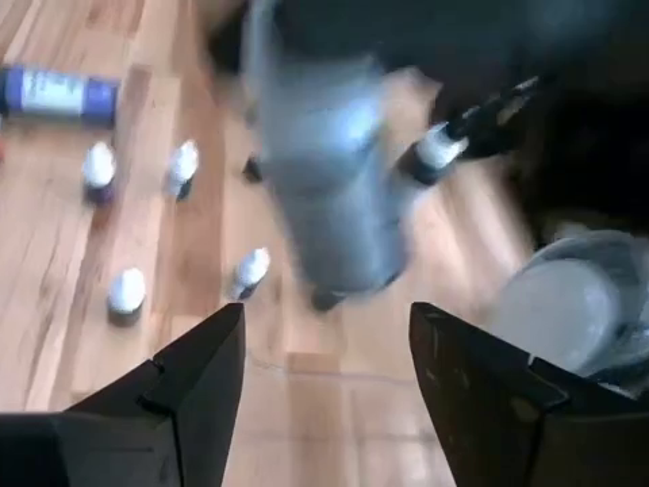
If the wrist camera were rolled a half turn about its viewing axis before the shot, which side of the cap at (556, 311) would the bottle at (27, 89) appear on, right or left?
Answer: Right.
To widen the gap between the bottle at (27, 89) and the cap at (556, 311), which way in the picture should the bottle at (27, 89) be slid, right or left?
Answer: Left.
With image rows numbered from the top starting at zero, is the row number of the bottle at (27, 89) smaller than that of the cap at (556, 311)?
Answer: Yes.
